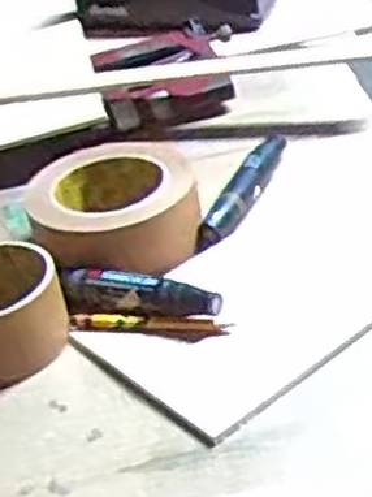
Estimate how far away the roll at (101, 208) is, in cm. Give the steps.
Opposite edges: (24, 208), (201, 208)
Actual span across the line of sight ~ 12.3 cm
Span in the image = 201 - 24 = 177 px
Focal length ~ 930 px
Depth = focal length * actual span / span in the image = 930 * 12.3 / 177 = 64.6 cm
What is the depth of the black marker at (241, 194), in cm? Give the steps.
Opposite edges: (281, 136), (197, 253)
Actual span across the line of sight ~ 10.7 cm
Span in the image = sqrt((281 - 197)**2 + (253 - 136)**2) = 144 px
Depth = focal length * actual span / span in the image = 930 * 10.7 / 144 = 69.1 cm
